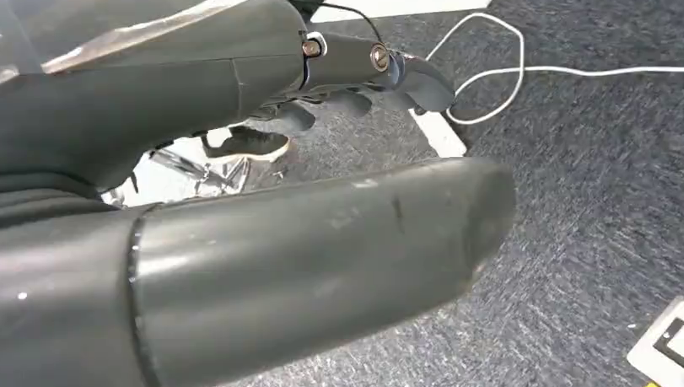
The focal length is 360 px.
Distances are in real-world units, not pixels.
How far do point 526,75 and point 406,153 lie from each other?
272mm

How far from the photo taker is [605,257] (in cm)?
50.0

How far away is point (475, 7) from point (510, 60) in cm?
18.8

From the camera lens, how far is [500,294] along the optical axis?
56.8 cm

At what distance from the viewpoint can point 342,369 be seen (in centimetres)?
68.7

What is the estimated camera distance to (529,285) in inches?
21.57

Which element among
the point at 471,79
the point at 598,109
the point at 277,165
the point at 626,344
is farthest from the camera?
the point at 277,165

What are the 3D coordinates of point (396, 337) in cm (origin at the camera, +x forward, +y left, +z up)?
(64.6, -9.9, -25.9)

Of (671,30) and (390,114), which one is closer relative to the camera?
(671,30)

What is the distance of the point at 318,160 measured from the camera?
3.072ft

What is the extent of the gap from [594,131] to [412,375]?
49.9 cm

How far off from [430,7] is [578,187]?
0.583 m

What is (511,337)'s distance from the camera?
21.17 inches

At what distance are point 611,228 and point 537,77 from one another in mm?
306

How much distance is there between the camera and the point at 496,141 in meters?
0.663

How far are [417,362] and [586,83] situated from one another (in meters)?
0.554

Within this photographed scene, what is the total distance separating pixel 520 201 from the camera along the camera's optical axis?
0.598 meters

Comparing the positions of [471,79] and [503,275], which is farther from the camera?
[471,79]

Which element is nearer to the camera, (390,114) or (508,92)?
(508,92)

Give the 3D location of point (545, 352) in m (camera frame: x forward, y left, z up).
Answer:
(0.506, -0.291, -0.227)

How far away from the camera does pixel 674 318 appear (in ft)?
1.428

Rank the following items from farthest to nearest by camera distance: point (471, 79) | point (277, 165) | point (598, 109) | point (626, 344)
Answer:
point (277, 165)
point (471, 79)
point (598, 109)
point (626, 344)

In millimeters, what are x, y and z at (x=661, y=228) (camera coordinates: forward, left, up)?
(472, -432, -47)
